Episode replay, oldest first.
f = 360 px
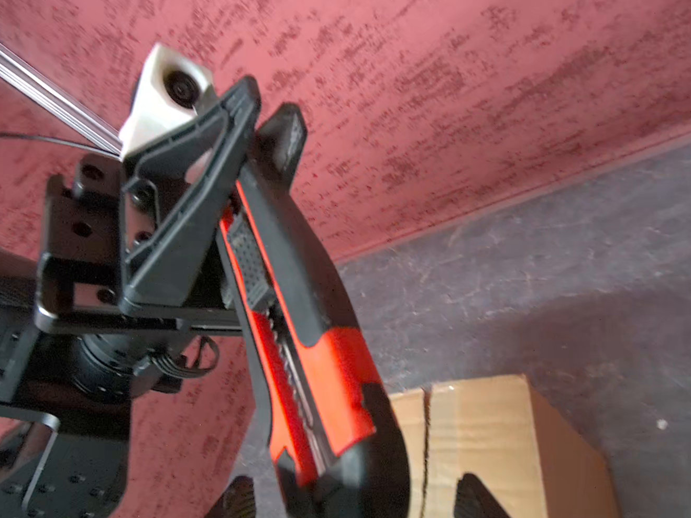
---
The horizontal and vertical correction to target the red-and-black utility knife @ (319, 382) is 0.2 inches to the left and 1.4 inches up.
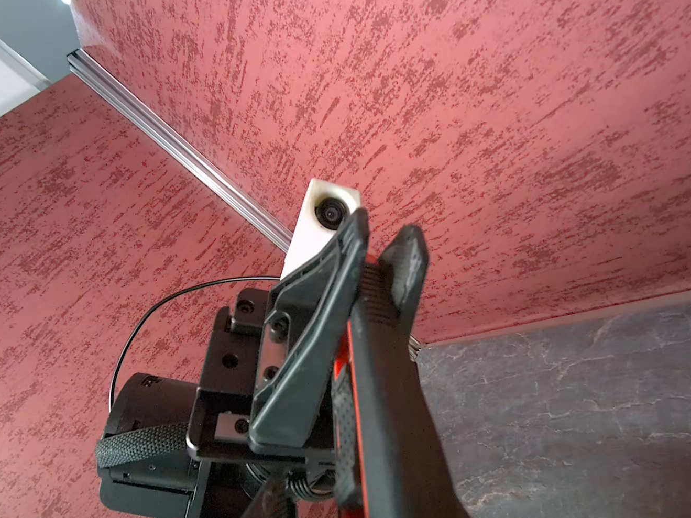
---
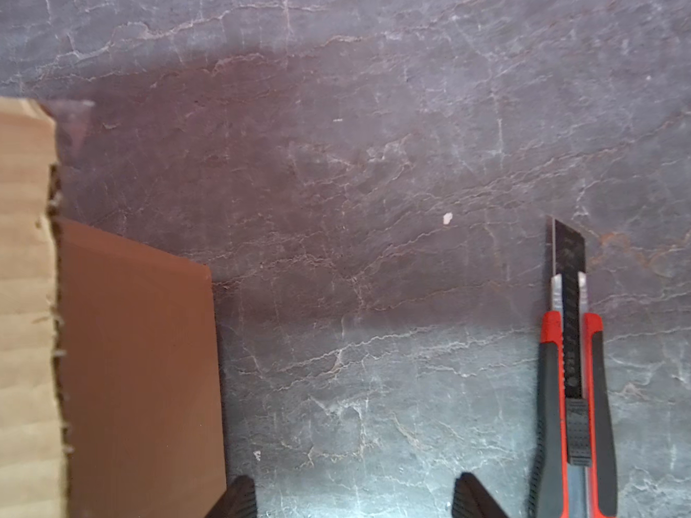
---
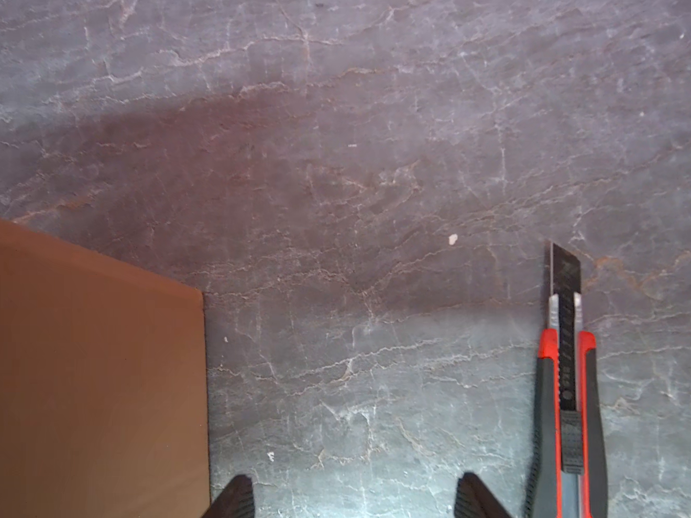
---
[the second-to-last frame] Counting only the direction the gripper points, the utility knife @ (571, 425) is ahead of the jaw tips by 3.0 inches.
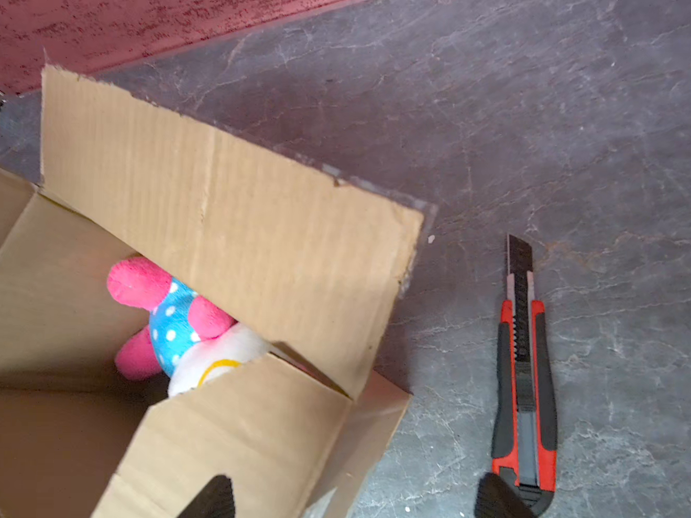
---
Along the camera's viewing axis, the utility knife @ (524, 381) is 9.8 inches out.
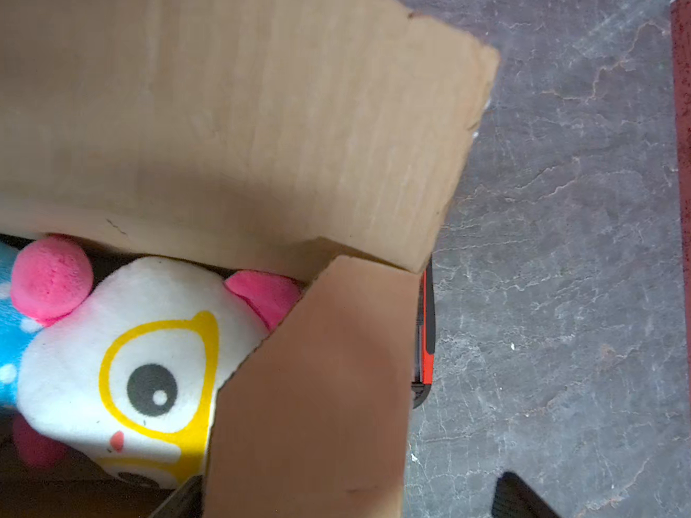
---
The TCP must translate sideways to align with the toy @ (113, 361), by 3.8 inches to the left.
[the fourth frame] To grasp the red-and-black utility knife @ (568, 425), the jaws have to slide right.
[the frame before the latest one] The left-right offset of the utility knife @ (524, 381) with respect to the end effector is 4.9 inches to the right.
